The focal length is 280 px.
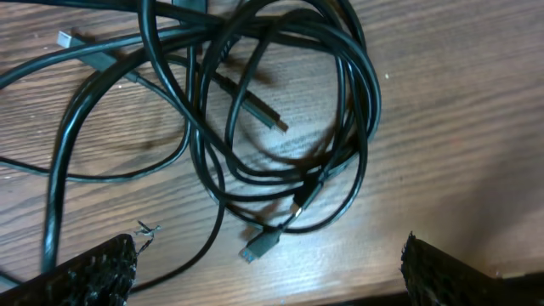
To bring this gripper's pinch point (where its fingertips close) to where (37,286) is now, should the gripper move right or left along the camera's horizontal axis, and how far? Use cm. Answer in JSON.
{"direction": "left", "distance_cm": 5.0}

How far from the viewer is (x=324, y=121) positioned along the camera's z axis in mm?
179

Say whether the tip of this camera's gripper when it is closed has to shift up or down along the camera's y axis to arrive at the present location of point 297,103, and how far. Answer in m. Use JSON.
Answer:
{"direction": "up", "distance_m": 0.065}

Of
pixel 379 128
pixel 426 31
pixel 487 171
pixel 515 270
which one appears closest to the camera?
pixel 426 31

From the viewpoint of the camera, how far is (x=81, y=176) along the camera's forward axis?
0.191 meters

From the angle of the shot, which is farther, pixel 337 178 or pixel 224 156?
pixel 337 178

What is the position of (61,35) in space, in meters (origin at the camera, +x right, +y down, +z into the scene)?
(-0.111, -0.062, 0.144)

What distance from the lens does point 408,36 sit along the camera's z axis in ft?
0.506

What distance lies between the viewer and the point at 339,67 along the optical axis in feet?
0.525

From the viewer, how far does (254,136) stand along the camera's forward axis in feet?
0.596

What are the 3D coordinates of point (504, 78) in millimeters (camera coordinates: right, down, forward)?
(143, -46, 169)

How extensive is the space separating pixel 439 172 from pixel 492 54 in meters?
0.084

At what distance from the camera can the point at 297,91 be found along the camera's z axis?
16.8 centimetres

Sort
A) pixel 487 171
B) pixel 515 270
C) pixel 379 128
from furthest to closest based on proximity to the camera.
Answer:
pixel 515 270 → pixel 487 171 → pixel 379 128

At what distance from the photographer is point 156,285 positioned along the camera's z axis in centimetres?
25.6

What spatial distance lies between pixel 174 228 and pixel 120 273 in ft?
0.456

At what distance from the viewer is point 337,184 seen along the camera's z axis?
205 millimetres

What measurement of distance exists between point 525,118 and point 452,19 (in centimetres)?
9.3

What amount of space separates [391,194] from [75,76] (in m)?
0.225

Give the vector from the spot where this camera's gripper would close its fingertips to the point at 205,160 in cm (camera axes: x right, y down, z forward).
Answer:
(-4.4, -2.9, 8.8)

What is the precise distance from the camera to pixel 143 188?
7.84 inches

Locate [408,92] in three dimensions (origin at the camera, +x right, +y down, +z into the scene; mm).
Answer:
(84, -38, 171)

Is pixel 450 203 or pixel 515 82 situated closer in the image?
pixel 515 82

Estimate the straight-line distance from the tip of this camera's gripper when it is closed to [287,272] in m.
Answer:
0.177

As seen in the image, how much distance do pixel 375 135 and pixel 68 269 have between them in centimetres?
17.2

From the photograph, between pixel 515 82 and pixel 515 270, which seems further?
pixel 515 270

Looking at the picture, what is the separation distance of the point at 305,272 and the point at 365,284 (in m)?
0.065
